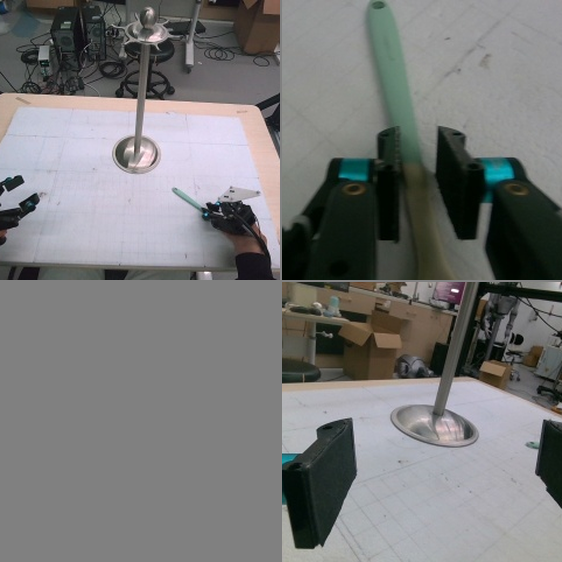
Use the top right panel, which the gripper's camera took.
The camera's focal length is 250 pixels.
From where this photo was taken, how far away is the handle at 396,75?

13.1 cm.

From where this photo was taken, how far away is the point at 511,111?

12.9 cm.

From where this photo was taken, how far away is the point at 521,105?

13.1 cm.

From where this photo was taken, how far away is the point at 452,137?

8.9 cm.

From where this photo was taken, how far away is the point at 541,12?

16.2 cm.

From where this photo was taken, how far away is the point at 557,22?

15.9 cm.

